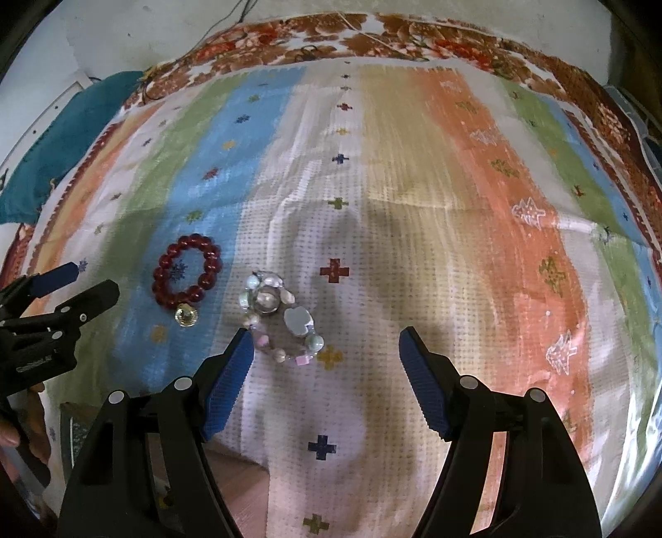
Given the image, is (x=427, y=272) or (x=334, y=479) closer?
(x=334, y=479)

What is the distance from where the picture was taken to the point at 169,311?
17.7 cm

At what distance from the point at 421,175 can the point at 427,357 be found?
0.17m

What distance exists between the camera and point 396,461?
0.370 ft

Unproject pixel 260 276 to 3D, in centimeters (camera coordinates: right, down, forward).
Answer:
(-5.0, 0.4, 17.8)

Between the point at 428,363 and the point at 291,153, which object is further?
the point at 291,153

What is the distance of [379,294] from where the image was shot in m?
0.16

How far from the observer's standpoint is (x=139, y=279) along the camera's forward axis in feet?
0.64

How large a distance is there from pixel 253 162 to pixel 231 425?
0.24m

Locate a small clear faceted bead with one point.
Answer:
[187,316]

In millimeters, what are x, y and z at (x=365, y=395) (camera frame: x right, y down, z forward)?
(20, 73, 135)

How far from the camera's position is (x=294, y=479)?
0.367 feet

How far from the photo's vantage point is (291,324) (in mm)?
158

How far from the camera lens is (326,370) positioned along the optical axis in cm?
14.4

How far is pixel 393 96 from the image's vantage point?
0.29m

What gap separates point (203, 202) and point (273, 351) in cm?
16.5

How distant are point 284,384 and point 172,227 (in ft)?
0.61

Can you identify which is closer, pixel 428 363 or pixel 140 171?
pixel 428 363
